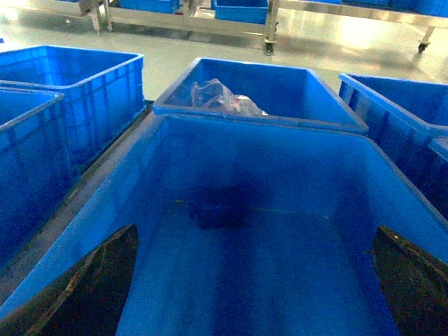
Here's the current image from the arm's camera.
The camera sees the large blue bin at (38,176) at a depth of 0.41 m.
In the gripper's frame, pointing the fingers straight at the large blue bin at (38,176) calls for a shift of 0.29 m to the left and 0.14 m down.
